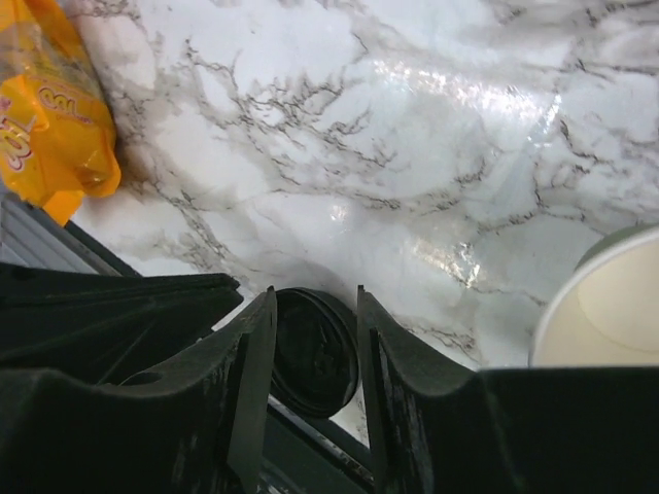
Depth of the spot at <183, 461> from the viewer? Somewhere near 6.1 cm.
I'd like to know which is nearer the camera: the spot at <112, 184> or the spot at <434, 265>. That's the spot at <434, 265>.
I want to know how far the spot at <603, 345> is from the camera. It's 20.8 cm away.
